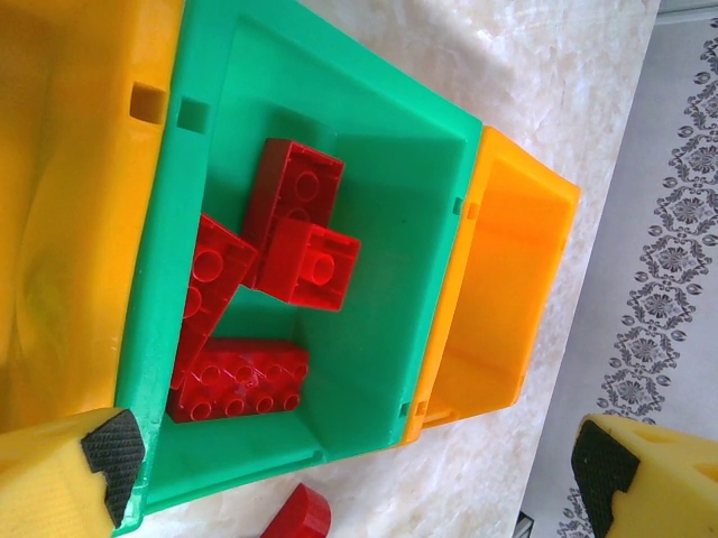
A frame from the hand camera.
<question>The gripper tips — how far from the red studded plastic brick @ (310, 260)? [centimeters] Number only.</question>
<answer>9.1</answer>
